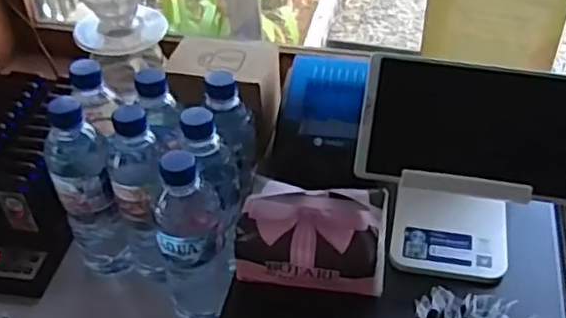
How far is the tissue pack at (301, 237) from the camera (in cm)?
64.3
